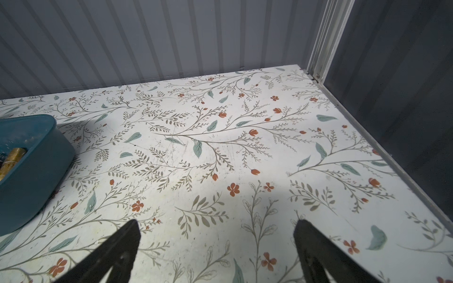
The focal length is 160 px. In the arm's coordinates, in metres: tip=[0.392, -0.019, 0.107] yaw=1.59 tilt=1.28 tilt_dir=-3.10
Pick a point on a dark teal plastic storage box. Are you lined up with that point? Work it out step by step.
Dark teal plastic storage box: pixel (30, 175)
Where the gripper would land if it went straight down: (226, 266)
Error right in the image ≈ -0.243 m
Error up in the image ≈ 0.079 m
Image right, in the arm's axes = (cos(yaw), sin(yaw)) = (cos(1.59), sin(1.59)) = (-0.019, 1.000)
Image up, in the arm's axes = (-sin(yaw), cos(yaw)) = (-1.000, -0.019)
Move = error right * image right + error up * image up = -0.243 * (-0.019, 1.000) + 0.079 * (-1.000, -0.019) = (-0.074, -0.245) m
Goal = tip + move = (0.392, -0.019) + (-0.074, -0.245) = (0.318, -0.264) m
Distance to move = sqrt((-0.074)^2 + (-0.245)^2) = 0.256 m
Lined up (within 0.02 m)? 0.256 >= 0.02, so no
